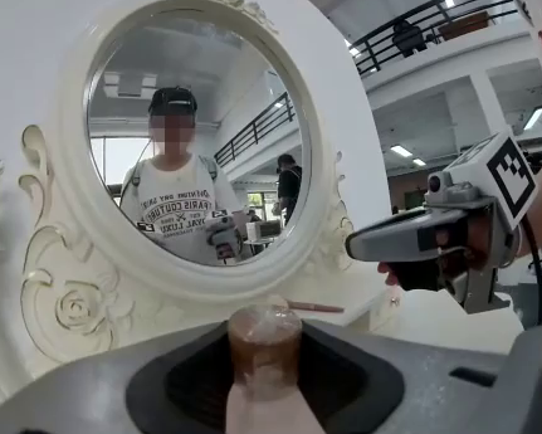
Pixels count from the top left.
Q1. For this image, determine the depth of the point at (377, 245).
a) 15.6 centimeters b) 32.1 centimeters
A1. a

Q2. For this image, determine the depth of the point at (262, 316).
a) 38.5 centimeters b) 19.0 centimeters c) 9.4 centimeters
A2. c

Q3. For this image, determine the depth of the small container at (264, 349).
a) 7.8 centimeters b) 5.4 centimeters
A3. a

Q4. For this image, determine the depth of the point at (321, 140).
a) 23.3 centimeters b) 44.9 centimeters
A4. b

